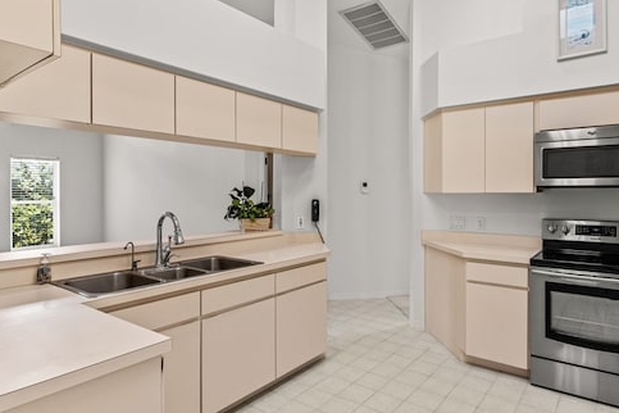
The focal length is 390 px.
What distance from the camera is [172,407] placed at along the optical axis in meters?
2.03

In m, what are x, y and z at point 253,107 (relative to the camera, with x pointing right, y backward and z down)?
(-0.42, -3.03, -0.76)

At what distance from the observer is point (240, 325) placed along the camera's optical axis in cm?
240

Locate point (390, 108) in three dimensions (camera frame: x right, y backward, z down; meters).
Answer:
(1.06, -4.98, -1.28)

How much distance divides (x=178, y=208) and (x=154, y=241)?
3.00 m

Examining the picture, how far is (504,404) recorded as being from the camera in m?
2.35

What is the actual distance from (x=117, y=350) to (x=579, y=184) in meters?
2.88

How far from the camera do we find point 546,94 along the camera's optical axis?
109 inches

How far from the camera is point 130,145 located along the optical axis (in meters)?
6.71

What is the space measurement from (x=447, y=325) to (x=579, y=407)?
110 cm

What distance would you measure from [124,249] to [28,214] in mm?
5568

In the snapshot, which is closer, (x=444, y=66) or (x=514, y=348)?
(x=514, y=348)

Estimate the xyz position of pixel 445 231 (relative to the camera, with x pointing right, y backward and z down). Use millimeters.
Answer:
(1310, -3623, 239)

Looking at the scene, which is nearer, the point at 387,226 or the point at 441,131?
the point at 441,131

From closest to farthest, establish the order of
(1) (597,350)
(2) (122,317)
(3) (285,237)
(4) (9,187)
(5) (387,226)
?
(2) (122,317), (1) (597,350), (3) (285,237), (5) (387,226), (4) (9,187)

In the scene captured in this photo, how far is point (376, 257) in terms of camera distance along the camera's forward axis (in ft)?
16.4

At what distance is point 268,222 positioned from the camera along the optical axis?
342 centimetres

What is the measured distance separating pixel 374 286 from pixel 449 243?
1.68 meters

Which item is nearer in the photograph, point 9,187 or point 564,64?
point 564,64

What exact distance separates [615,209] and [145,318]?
10.5 ft

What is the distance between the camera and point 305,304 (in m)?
2.90

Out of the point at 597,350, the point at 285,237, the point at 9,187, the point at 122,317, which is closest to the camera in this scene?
the point at 122,317

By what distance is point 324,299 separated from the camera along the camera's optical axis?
3.07 m
